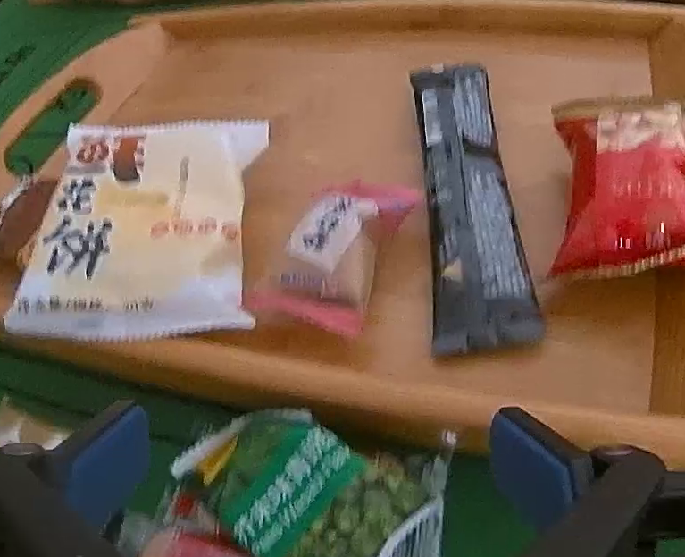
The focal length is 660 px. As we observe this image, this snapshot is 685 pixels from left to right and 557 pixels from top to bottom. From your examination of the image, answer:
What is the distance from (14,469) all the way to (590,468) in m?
0.09

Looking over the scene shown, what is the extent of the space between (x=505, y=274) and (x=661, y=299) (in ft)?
0.18

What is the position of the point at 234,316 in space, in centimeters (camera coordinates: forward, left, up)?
(22.3, 3.6, -1.3)

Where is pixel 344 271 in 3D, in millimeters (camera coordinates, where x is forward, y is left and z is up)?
(223, -1, 2)

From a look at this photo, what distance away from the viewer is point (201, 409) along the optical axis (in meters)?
0.23

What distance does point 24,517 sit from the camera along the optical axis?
0.07 metres

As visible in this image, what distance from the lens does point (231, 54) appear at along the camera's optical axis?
388 mm

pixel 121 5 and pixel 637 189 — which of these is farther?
pixel 121 5

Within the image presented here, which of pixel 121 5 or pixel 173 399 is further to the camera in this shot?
pixel 121 5

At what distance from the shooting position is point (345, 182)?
0.28 meters

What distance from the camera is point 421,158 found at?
28.6cm

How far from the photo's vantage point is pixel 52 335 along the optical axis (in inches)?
8.89

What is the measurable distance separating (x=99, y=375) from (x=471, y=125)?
18.5 centimetres

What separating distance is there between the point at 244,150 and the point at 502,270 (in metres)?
0.12

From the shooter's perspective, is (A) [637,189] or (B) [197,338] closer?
(A) [637,189]

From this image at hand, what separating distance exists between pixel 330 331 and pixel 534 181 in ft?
0.35

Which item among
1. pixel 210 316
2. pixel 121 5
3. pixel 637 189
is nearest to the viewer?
pixel 637 189

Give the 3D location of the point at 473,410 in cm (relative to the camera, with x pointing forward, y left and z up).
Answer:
(18.1, -3.7, -3.7)

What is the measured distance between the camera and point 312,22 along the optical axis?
379 millimetres

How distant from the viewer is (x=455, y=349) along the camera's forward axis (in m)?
0.21

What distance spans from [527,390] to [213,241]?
12.1 cm

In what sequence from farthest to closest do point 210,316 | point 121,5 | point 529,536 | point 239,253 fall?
point 121,5 > point 239,253 > point 210,316 > point 529,536

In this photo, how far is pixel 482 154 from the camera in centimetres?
26.2
